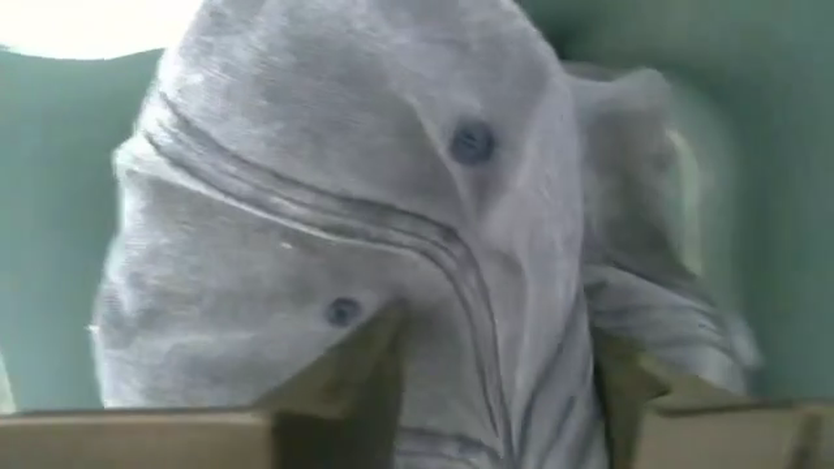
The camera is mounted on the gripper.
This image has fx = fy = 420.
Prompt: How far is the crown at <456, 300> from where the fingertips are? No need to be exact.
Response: 2 cm

